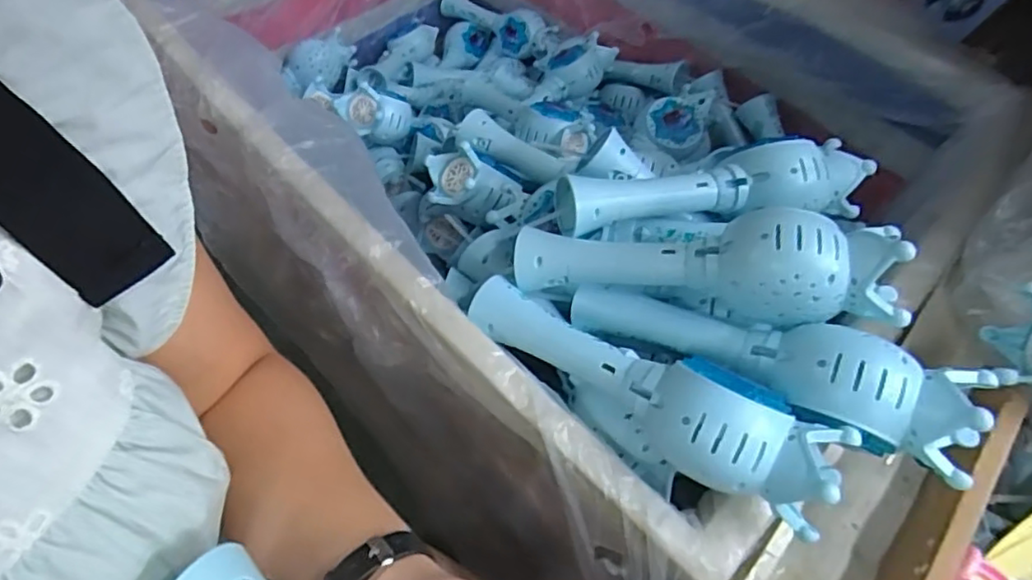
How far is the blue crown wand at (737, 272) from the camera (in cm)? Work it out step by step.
Endpoints: (513, 256), (914, 256)
Real span ≈ 26.6 cm
Apparent span = 914 - 513 = 401 px
Focal length ≈ 610 px
Distance = focal length × real span / apparent span = 610 × 26.6 / 401 = 40.5 cm
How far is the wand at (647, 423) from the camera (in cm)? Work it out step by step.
Endpoints: (468, 311), (841, 489)
Real span ≈ 26.0 cm
Apparent span = √((841 - 468)² + (489 - 311)²) = 413 px
Distance = focal length × real span / apparent span = 610 × 26.0 / 413 = 38.4 cm
